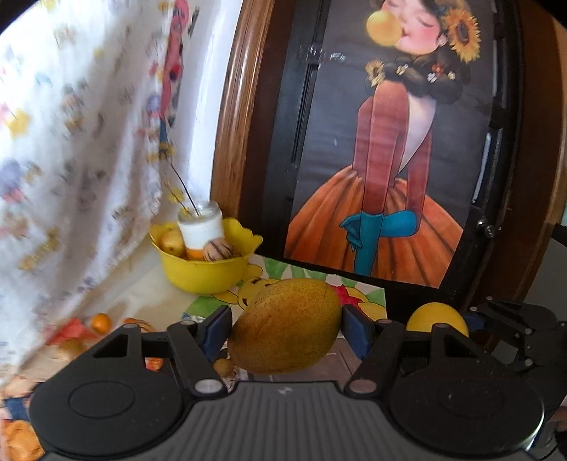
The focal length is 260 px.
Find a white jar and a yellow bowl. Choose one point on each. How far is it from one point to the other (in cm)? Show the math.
White jar: at (202, 227), depth ~ 43.6 cm
Yellow bowl: at (202, 273), depth ~ 43.5 cm
Gap across the image ~ 7.9 cm
Depth gap = 43.6 - 43.5 = 0.1 cm
Total distance = sqrt(gap across the image**2 + depth gap**2) = sqrt(7.9**2 + 0.1**2) = 7.9 cm
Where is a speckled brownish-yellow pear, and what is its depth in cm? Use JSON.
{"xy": [285, 325], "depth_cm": 12.5}
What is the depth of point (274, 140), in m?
0.750
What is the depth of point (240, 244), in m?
0.562
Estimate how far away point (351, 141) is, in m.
0.719
